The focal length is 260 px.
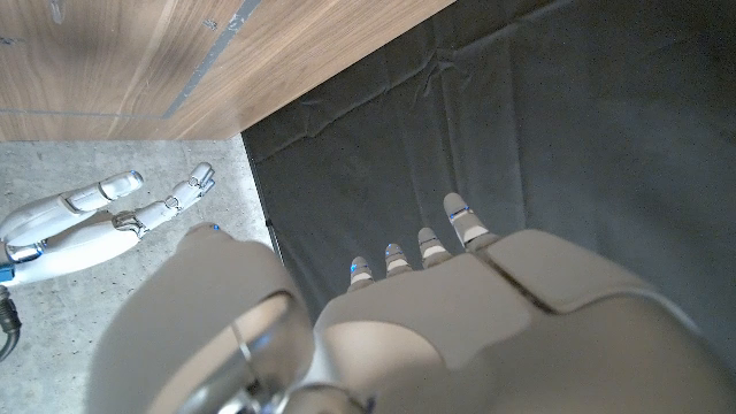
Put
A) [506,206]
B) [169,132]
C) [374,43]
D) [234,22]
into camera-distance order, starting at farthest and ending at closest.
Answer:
[169,132], [374,43], [506,206], [234,22]

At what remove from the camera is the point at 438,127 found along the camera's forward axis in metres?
0.477

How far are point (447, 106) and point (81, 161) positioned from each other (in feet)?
3.217

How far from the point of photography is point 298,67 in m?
0.535

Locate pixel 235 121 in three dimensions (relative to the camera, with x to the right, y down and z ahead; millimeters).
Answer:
(-401, -267, 806)

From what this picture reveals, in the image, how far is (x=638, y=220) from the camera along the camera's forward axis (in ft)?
1.089

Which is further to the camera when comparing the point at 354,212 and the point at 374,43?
the point at 354,212

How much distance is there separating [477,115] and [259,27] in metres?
0.369

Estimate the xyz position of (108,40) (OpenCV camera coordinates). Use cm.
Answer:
(-35.1, -21.9, 35.4)

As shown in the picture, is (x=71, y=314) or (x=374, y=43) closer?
(x=374, y=43)

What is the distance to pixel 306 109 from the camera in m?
0.716

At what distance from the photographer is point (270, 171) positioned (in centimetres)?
91.8

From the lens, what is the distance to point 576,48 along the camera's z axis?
1.108 ft

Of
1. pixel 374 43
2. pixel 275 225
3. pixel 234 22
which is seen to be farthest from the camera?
pixel 275 225

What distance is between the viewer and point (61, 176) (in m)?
0.694

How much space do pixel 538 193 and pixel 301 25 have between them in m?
0.443

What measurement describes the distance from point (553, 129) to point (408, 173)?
0.816ft

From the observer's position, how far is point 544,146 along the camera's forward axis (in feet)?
1.246

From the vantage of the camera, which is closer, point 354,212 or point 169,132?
point 354,212

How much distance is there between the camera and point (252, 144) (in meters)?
0.966

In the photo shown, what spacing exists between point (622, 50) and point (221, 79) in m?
0.647

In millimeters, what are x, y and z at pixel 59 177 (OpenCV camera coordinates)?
(-816, -89, 690)

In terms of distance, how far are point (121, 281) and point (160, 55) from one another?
2.326 ft
